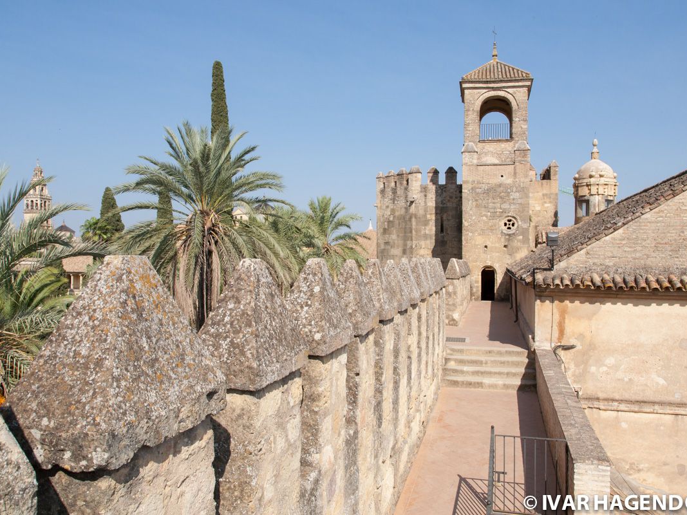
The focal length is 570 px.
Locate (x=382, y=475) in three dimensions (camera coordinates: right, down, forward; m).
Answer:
(0.39, 2.18, 5.64)

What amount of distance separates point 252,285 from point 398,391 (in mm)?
3886

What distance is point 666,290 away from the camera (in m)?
10.9

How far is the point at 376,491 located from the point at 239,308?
3.37 meters

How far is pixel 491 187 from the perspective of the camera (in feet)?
92.2

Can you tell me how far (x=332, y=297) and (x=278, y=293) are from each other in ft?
2.74

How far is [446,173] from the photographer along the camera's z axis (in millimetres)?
31807

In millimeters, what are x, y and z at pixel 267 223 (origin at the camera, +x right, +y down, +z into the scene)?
(-1945, -883, 14574)

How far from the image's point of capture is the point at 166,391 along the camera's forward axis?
6.81 feet

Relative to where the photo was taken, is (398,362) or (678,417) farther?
(678,417)

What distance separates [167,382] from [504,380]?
35.2 ft

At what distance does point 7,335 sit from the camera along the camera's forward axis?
730 centimetres

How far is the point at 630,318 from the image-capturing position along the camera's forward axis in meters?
11.2

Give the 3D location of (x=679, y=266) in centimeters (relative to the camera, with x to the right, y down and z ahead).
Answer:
(676, 18, 1118)

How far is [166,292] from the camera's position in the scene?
7.62ft

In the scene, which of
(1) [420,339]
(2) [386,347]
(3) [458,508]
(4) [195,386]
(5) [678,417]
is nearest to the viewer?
(4) [195,386]

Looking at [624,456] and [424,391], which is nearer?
[424,391]

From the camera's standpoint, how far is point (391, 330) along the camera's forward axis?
5.92 metres

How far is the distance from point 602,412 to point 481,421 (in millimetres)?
3367

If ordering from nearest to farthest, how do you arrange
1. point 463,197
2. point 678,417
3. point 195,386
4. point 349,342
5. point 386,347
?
point 195,386
point 349,342
point 386,347
point 678,417
point 463,197

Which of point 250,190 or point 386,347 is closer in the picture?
point 386,347

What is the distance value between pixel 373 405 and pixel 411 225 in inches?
1074

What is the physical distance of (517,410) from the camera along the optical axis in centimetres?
1041
